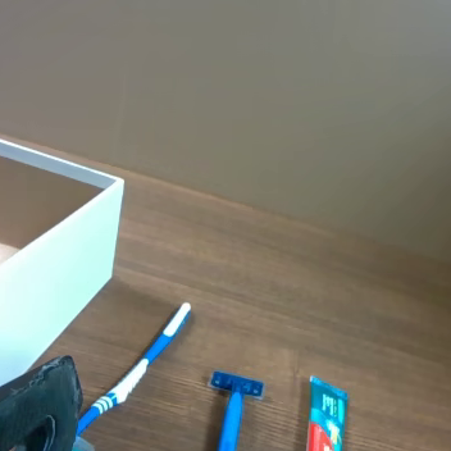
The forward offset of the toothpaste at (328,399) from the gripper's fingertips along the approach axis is 6.6 inches.
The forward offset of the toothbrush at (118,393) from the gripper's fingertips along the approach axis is 5.1 inches.
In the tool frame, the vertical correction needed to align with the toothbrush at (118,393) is 5.7 inches down.
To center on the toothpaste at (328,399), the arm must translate right.
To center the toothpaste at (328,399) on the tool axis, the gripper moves 1.2 inches right and 7.4 inches down.
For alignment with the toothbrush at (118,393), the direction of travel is left.
